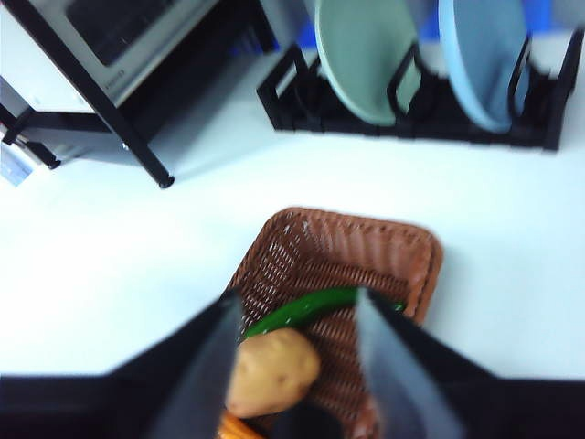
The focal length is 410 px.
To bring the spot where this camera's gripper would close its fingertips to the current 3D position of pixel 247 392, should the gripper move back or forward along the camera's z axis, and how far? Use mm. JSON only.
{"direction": "forward", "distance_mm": 211}

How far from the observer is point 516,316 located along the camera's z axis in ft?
1.227

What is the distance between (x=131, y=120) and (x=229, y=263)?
0.270 m

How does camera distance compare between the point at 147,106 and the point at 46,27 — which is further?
the point at 147,106

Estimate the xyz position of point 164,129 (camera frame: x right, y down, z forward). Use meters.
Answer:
(-0.264, -0.174, 0.809)

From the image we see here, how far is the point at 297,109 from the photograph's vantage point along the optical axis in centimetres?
64.9

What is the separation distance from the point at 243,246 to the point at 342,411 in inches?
9.80

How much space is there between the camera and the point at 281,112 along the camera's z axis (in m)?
0.645

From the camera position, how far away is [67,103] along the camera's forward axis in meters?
0.617

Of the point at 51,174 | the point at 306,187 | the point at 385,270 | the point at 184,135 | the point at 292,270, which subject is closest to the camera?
the point at 385,270

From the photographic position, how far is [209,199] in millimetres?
626

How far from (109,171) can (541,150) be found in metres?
0.704

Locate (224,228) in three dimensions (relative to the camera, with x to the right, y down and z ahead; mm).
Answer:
(-105, 14, 575)

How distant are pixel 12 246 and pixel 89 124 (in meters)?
0.277

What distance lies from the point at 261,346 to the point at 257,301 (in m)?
0.088

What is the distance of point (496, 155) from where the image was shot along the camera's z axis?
0.496m

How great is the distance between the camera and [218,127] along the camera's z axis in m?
0.747

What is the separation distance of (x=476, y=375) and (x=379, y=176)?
0.471 metres

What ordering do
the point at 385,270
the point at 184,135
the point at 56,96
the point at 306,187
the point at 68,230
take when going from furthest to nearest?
the point at 184,135
the point at 68,230
the point at 56,96
the point at 306,187
the point at 385,270

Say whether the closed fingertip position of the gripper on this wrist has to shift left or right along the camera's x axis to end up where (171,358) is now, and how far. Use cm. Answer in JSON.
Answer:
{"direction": "left", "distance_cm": 2.7}

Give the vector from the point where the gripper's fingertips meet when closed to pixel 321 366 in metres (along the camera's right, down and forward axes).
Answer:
(0.019, 0.109, 0.264)

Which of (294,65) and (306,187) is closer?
(306,187)

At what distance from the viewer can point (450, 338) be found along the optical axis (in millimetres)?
382

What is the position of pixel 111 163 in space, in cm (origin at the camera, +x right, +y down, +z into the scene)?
(-36.3, -10.6, 79.6)

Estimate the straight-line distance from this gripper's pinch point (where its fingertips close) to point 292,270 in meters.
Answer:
0.343

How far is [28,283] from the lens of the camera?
0.643 metres

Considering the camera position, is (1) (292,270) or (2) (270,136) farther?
(2) (270,136)
